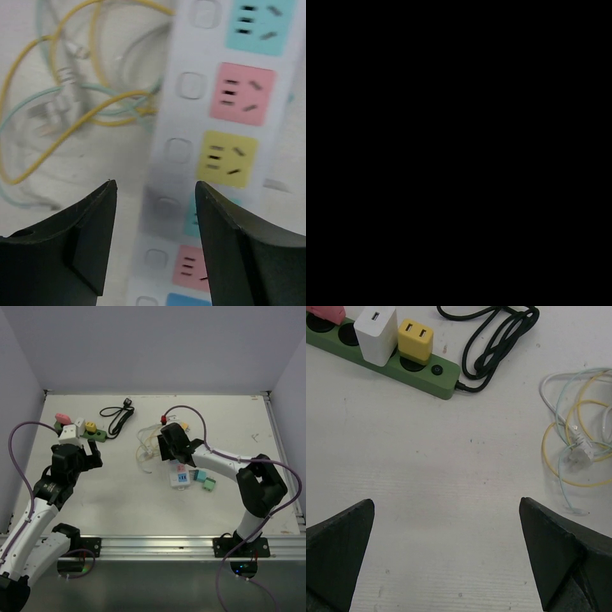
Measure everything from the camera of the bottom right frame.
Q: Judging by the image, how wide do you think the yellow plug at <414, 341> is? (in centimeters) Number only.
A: 4.5
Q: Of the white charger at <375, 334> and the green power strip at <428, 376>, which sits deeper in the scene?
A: green power strip
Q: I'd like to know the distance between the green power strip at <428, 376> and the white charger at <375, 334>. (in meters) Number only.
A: 0.085
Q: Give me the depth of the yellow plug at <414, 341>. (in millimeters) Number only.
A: 300
